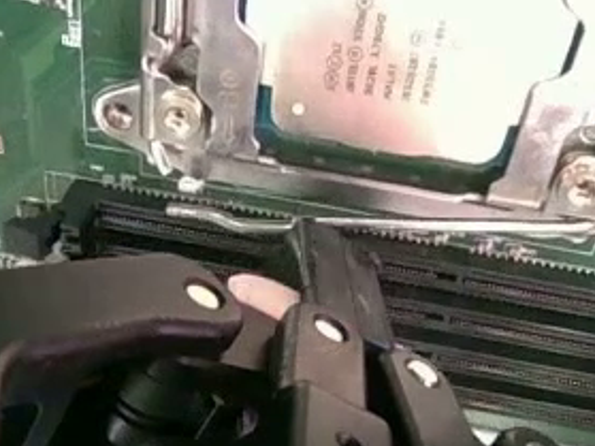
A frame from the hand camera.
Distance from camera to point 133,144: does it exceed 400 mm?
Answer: No.
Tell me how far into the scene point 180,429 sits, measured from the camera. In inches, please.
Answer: I'd say 4.2 in.
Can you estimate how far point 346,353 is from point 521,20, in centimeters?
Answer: roughly 5.7 cm
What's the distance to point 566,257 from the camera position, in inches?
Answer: Looks like 6.4 in.
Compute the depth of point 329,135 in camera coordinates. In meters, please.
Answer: It's 0.145 m away.
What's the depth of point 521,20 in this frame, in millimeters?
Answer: Close to 131 mm.
